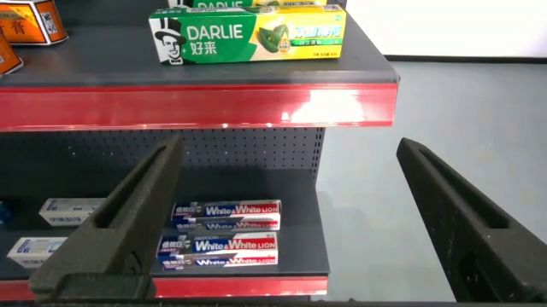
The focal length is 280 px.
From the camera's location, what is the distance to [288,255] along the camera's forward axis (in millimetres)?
563

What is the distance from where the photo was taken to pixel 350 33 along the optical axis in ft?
1.171

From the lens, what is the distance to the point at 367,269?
1002 mm

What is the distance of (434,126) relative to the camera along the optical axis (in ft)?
5.039

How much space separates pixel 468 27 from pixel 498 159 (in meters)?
1.168

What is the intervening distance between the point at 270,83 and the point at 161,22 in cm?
11.7

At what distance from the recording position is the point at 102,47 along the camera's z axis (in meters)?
0.321

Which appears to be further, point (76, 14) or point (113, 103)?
point (76, 14)

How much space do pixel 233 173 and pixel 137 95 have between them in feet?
1.503

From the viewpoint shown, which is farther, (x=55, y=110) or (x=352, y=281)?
(x=352, y=281)

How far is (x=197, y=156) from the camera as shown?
0.696m

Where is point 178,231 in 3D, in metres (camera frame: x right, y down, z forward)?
(-0.195, 0.161, 0.581)

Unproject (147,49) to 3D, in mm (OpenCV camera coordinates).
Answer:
(-141, -118, 315)

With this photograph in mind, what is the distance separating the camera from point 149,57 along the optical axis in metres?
0.297

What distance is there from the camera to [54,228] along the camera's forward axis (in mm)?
636

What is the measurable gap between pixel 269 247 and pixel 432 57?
86.22 inches

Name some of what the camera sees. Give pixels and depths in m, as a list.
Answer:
- green box [246, 36]: 0.272 m

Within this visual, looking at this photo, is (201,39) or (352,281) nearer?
(201,39)
